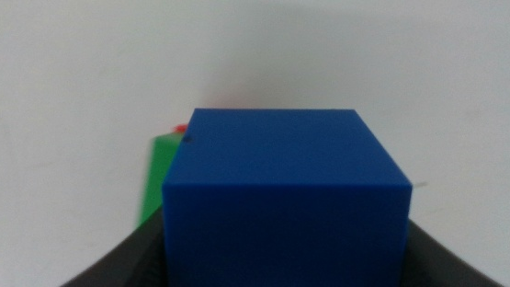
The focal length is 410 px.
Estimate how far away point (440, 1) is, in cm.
27.7
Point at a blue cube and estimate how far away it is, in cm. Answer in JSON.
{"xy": [287, 197], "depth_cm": 8.9}
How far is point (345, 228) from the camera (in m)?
0.090
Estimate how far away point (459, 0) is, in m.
0.277
